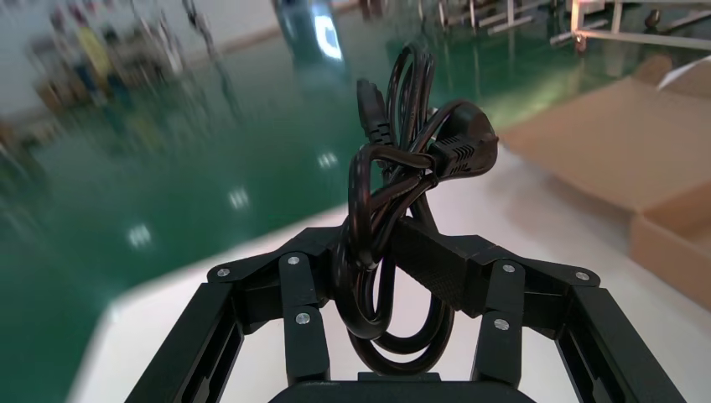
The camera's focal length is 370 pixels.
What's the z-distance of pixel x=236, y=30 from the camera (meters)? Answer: Pixel x=236, y=30 sits about 4.979 m away.
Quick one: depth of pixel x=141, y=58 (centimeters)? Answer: The depth is 479.2 cm.
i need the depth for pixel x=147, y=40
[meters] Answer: Pixel x=147, y=40 sits about 4.743 m away.
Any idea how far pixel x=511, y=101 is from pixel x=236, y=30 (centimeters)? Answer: They're about 410.8 cm apart.
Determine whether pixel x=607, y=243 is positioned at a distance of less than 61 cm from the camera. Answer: Yes.
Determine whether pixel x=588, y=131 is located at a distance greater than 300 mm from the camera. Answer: Yes.
